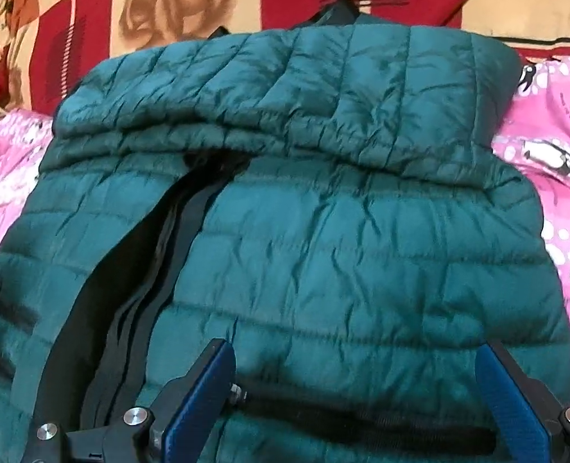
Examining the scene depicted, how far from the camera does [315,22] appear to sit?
1.101 ft

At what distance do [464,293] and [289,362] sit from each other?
0.084 m

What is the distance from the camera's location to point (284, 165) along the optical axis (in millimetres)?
234

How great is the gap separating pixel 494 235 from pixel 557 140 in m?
0.166

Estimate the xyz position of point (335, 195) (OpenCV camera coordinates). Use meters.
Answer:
(0.030, -0.021, 0.206)

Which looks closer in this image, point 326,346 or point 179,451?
point 179,451

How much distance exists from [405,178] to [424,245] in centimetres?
6.1

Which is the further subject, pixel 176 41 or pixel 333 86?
pixel 176 41

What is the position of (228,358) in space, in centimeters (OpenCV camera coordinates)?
(-2.0, 4.2, 11.0)

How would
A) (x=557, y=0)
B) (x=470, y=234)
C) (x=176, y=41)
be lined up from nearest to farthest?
(x=470, y=234) → (x=557, y=0) → (x=176, y=41)

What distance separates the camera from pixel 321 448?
4.44 inches

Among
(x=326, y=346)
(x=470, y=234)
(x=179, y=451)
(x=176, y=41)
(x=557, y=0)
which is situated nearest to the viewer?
(x=179, y=451)

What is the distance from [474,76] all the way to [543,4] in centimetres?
21.0

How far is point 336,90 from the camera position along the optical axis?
0.235 metres

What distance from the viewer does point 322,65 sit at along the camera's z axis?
0.831ft

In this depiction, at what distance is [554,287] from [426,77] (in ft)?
0.552

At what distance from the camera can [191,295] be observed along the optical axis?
0.558 ft

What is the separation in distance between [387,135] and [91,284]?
19.1 cm

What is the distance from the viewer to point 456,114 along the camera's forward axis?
0.631 ft

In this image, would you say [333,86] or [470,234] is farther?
[333,86]

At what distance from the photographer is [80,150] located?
0.909 ft

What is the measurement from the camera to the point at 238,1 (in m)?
0.362

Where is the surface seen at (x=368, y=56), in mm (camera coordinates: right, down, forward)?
(61, -141, 246)
